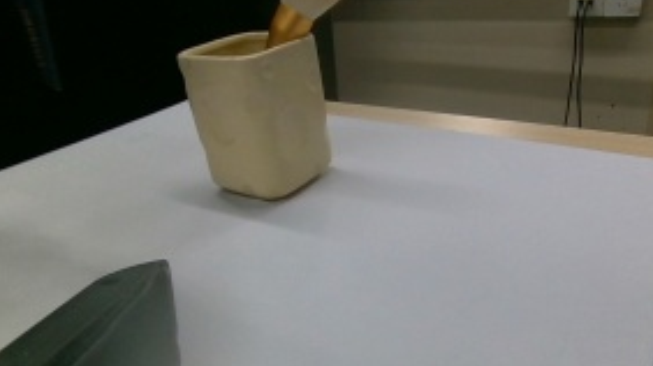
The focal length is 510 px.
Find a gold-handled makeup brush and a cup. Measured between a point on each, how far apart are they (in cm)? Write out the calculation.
Gold-handled makeup brush: at (313, 1), depth ≈ 34.6 cm
Cup: at (253, 86), depth ≈ 33.5 cm
Offset across the image ≈ 7.4 cm
Depth offset = 34.6 − 33.5 = 1.1 cm
Straight-line distance = √(offset across the image² + depth offset²) = √(7.4² + 1.1²) = 7.5 cm
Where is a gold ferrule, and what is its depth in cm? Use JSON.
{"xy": [290, 28], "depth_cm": 35.9}
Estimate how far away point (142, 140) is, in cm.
55.6
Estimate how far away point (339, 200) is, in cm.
37.6
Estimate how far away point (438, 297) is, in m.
0.267
